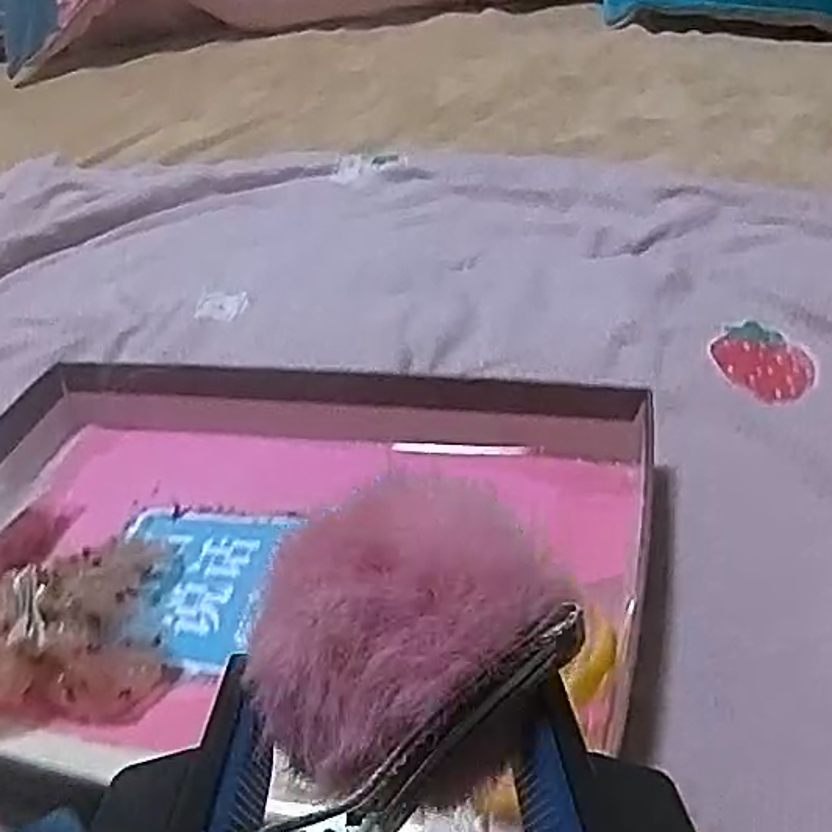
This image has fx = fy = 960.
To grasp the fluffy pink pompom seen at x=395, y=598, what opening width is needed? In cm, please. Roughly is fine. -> about 4cm
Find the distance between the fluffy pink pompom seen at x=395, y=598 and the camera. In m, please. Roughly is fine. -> about 0.10m
